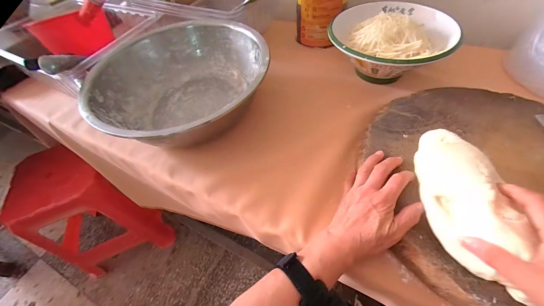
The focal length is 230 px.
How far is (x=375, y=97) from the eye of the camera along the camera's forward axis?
459 millimetres

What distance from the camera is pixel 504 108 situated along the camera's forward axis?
364mm

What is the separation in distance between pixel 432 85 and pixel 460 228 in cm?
35.1

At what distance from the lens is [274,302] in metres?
0.231

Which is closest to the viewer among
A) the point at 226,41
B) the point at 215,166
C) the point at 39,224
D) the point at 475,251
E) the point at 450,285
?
the point at 475,251

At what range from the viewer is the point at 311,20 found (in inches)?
21.60

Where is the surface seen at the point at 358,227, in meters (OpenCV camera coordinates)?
(0.103, 0.090, 0.273)

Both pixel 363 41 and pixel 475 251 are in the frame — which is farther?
pixel 363 41

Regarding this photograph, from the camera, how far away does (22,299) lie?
0.998m

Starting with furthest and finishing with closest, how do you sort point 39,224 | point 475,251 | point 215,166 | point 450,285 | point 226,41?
point 39,224 → point 226,41 → point 215,166 → point 450,285 → point 475,251

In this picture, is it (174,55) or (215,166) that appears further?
(174,55)

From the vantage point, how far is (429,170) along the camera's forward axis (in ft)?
0.928

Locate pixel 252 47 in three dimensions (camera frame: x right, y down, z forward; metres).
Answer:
(-0.041, -0.223, 0.485)

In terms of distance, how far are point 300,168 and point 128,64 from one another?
1.347 ft

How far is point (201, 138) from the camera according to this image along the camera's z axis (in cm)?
40.6

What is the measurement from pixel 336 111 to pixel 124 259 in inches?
44.66

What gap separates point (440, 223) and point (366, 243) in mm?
84

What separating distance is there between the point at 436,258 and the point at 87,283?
1273 mm

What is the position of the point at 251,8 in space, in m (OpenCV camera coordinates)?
(-0.049, -0.349, 0.550)

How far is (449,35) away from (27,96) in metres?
0.984

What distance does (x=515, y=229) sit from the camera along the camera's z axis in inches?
8.20

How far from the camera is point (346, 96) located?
0.473 metres

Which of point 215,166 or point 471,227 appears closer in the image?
point 471,227
